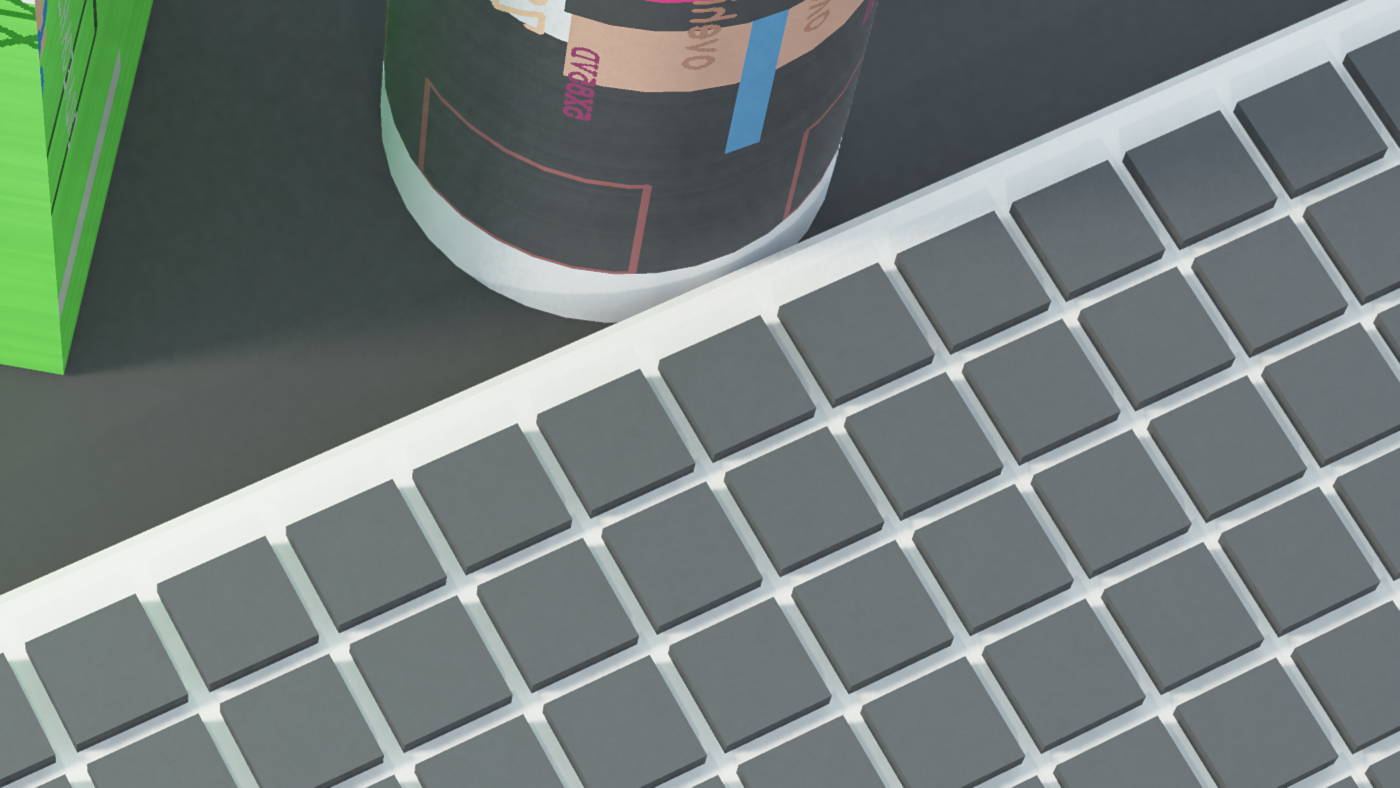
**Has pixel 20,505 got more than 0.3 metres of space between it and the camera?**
Yep

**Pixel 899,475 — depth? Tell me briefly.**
Depth: 0.58 metres.

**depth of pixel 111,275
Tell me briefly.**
That's 0.60 metres.

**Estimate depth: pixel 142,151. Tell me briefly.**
That's 0.61 metres.

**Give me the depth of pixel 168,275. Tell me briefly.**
Depth: 0.60 metres.

